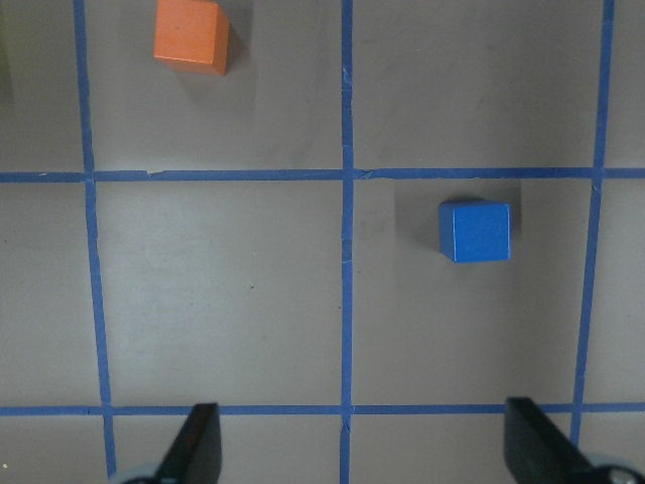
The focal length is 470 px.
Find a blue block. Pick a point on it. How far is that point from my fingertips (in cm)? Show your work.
Where the fingertips would meet: at (360, 414), depth ≈ 16.0 cm
Blue block: at (474, 227), depth ≈ 40.2 cm
Ahead = object depth − fingertip depth = 40.2 − 16.0 = 24.2 cm
Right of the fingertips ≈ 11.5 cm
Down from the fingertips ≈ -7.0 cm
Distance = √(ahead² + right² + down²) = √(24.2² + 11.5² + (-7.0)²) = 27.7 cm
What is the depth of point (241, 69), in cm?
42.8
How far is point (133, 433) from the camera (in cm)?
48.2
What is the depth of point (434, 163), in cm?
44.2
